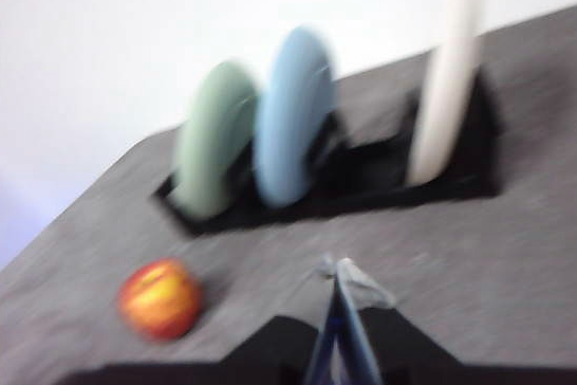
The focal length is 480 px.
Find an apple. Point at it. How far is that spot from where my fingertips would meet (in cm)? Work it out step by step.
Where the fingertips would meet: at (336, 271), depth ≈ 13.4 cm
Apple: at (161, 296), depth ≈ 44.1 cm
Ahead = object depth - fingertip depth = 44.1 - 13.4 = 30.7 cm
Right of the fingertips ≈ -16.2 cm
Down from the fingertips ≈ 8.2 cm
Straight-line distance = sqrt(ahead^2 + right^2 + down^2) = sqrt(30.7^2 + (-16.2)^2 + 8.2^2) = 35.7 cm
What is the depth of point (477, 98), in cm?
43.3
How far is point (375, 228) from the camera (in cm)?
47.0
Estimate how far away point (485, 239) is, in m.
0.40
